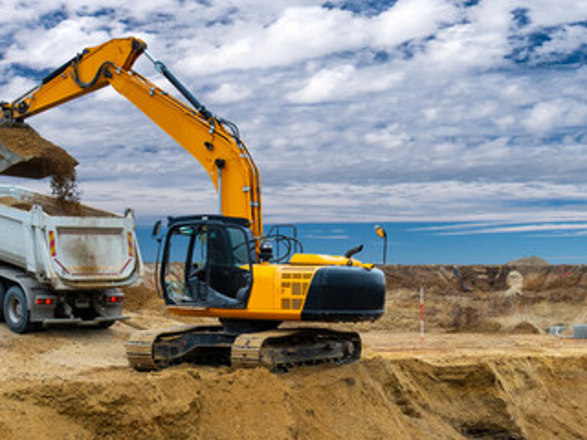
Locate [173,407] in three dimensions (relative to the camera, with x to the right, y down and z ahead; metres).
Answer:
(-1.28, 2.02, 10.42)

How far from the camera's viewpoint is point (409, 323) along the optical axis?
26806 mm

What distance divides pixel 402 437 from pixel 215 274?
3.23 meters

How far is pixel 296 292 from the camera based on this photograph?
1182cm

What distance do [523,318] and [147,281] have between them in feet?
39.8

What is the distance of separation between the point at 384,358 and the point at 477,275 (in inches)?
943

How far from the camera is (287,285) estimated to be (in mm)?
11862

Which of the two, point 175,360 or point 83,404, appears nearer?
point 83,404

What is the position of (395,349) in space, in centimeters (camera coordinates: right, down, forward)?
(205, 260, 1919)

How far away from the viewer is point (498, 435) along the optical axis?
14.6m

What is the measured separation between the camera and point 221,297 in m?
12.2

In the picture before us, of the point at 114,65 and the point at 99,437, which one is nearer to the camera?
the point at 99,437

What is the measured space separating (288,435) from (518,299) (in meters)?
21.7

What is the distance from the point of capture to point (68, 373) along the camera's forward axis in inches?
508

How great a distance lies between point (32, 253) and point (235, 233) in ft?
17.9

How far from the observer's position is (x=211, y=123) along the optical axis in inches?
587

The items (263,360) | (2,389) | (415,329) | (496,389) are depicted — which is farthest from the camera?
(415,329)

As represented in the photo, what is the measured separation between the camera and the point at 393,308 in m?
29.9

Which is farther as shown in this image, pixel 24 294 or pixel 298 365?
pixel 24 294

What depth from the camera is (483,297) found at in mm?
31499

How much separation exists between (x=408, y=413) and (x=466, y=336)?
1054cm

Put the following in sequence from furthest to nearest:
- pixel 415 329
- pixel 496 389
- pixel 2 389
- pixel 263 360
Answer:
1. pixel 415 329
2. pixel 496 389
3. pixel 263 360
4. pixel 2 389

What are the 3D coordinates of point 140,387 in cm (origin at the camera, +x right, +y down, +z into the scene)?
(-163, 179, 1037)
